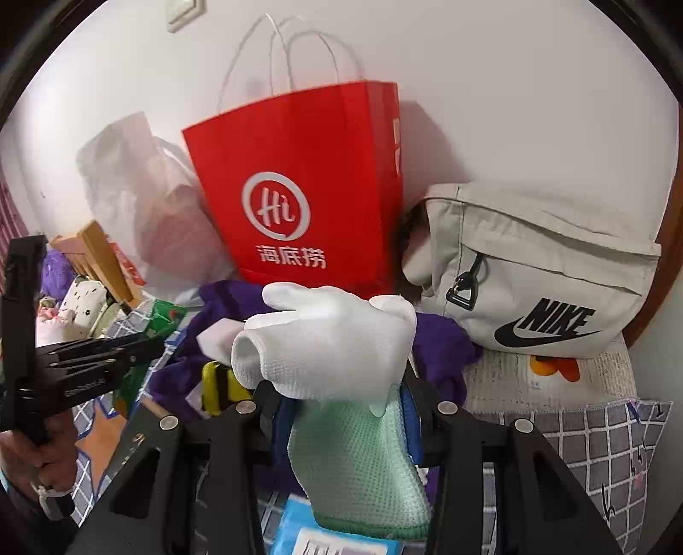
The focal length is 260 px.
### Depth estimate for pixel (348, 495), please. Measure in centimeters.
8.1 centimeters

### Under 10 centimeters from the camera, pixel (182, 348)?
nope

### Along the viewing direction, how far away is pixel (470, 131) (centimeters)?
25.0 centimeters

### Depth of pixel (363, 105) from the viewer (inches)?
6.8 inches

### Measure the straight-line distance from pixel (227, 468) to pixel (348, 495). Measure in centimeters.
5.6 centimeters

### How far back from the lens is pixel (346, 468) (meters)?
0.087 meters

